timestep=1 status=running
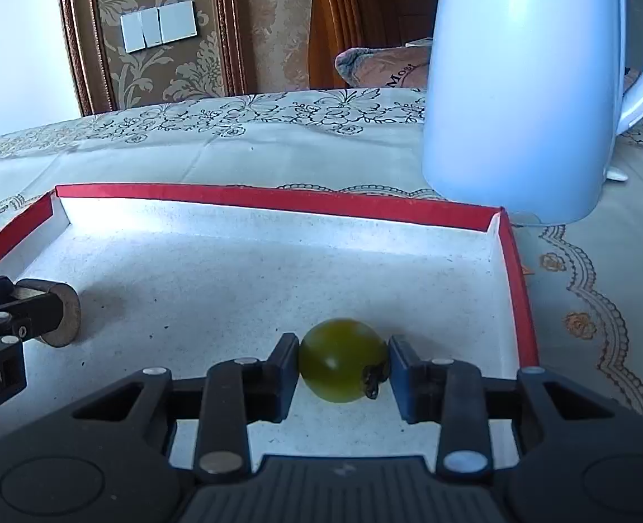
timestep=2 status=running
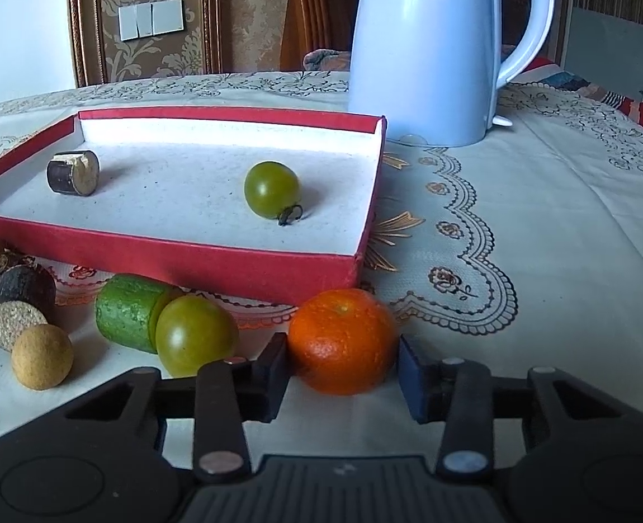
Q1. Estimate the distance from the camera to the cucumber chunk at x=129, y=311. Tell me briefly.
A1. 15.7 centimetres, roughly.

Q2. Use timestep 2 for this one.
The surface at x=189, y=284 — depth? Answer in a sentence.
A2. It's 20.1 centimetres away.

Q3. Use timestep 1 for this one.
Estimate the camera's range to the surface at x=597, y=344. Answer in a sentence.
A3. It's about 16.9 centimetres away.

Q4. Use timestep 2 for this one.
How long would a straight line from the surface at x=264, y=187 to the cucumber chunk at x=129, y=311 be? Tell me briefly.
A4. roughly 11.1 centimetres

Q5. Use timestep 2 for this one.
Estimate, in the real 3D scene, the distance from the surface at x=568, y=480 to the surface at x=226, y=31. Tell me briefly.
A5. About 125.7 centimetres.

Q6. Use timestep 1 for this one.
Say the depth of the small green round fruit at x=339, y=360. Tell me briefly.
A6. Approximately 12.9 centimetres.

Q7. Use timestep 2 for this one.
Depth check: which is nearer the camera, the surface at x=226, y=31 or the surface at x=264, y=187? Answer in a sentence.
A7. It looks like the surface at x=264, y=187 is nearer.

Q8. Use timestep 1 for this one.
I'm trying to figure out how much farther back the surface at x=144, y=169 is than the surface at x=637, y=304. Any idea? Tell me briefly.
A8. Looks like 17.7 centimetres.

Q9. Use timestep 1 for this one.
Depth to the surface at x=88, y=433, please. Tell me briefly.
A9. Estimated at 5.9 centimetres.

